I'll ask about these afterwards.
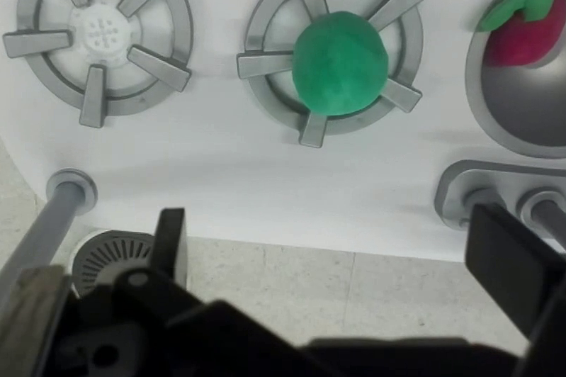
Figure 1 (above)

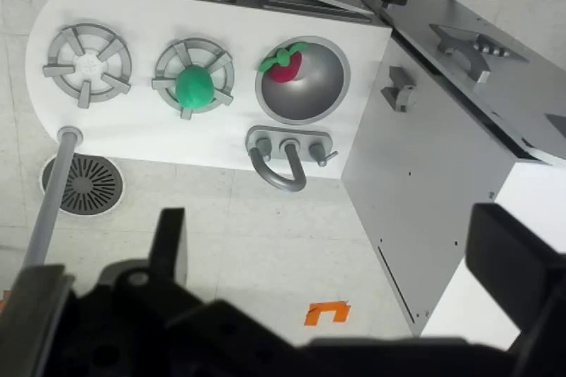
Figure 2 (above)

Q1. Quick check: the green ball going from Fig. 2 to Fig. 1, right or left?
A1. right

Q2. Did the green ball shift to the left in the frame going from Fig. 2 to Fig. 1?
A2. no

